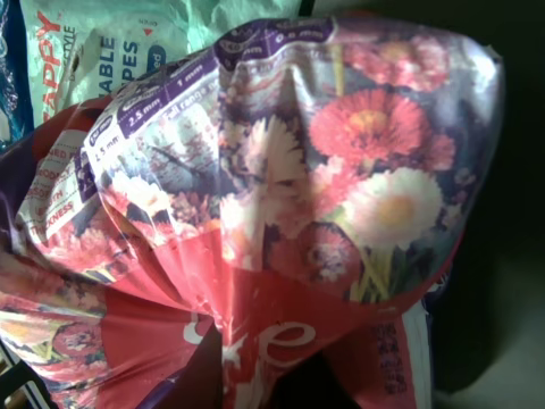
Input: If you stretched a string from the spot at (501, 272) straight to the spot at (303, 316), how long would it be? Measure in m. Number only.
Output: 0.070
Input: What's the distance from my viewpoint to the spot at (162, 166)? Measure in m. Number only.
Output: 0.065
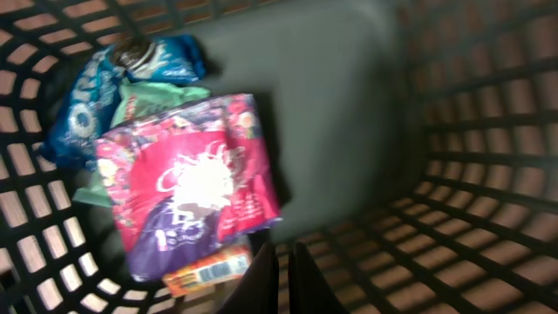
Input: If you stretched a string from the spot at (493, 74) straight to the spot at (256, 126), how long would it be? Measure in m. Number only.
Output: 0.196
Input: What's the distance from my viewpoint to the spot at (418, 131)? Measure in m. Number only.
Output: 0.314
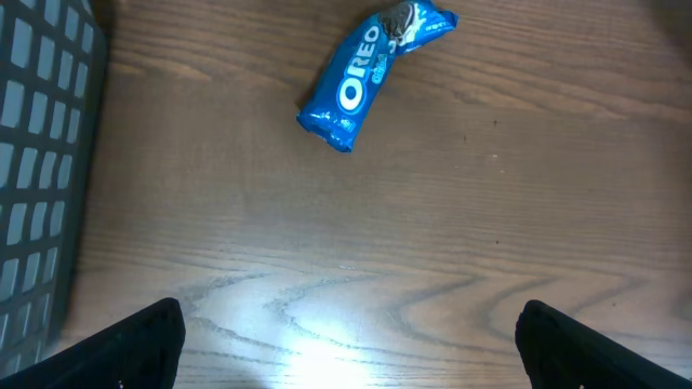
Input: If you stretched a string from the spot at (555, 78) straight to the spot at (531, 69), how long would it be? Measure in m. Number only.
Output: 0.030
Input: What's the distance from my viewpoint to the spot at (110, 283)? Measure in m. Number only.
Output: 0.322
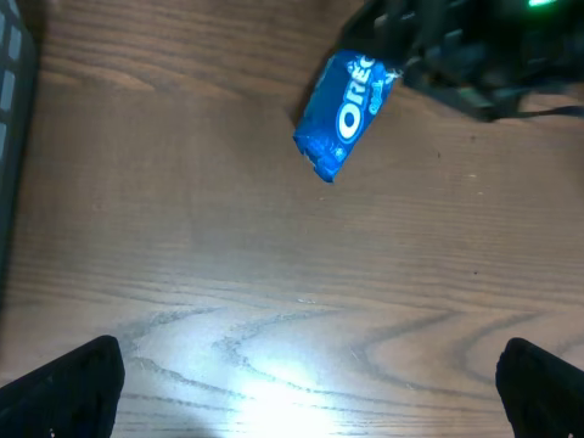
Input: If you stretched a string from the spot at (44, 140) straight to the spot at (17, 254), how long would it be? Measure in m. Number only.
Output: 0.096
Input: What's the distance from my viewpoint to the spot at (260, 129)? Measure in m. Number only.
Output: 0.349
